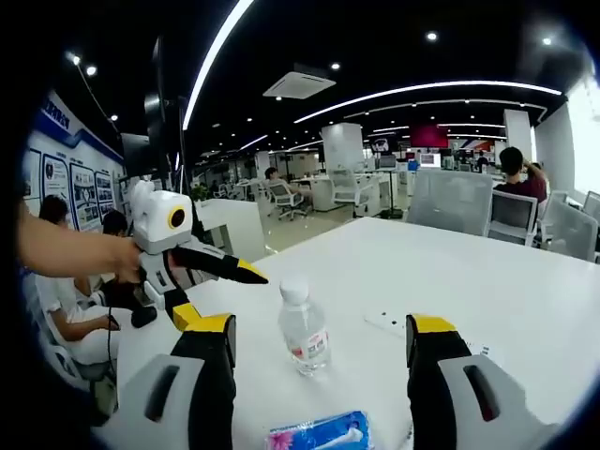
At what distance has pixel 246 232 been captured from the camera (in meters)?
2.074

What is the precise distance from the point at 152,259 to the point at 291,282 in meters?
0.170

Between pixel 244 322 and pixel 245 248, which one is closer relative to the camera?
pixel 244 322

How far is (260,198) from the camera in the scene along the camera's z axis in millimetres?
4955

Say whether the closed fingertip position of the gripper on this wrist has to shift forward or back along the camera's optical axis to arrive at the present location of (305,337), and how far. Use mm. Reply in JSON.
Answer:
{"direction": "forward", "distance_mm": 97}

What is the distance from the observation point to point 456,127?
3.977 m

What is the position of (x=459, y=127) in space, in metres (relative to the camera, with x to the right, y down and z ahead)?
(3.908, -2.779, 3.910)

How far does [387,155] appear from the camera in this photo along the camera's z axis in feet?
11.423

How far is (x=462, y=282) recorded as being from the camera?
41.1cm

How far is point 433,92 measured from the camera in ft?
10.357

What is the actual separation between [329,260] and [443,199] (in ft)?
2.237

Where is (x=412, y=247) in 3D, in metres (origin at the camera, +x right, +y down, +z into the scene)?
(0.343, 0.067, 0.659)

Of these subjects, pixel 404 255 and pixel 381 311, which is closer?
pixel 381 311

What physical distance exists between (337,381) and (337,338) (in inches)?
3.77

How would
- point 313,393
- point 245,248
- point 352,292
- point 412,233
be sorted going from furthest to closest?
point 245,248, point 412,233, point 352,292, point 313,393

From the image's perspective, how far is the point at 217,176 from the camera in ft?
16.054

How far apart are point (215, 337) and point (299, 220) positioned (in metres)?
3.855

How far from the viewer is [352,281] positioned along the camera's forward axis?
514mm

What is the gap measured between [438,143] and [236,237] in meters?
3.207

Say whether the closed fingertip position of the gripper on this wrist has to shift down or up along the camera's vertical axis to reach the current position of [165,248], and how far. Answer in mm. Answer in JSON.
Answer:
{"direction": "up", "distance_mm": 31}

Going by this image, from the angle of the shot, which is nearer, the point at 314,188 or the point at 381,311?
the point at 381,311

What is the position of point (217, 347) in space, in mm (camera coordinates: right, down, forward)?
(-47, 55, 71)

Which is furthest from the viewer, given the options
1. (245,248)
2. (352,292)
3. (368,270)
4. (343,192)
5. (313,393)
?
(343,192)

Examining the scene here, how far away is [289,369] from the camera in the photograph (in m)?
0.272

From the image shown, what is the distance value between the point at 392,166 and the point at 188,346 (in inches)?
155.27

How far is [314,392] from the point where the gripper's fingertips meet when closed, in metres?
0.219

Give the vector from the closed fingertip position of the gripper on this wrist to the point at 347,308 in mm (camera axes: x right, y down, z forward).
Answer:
(54, 125, 287)
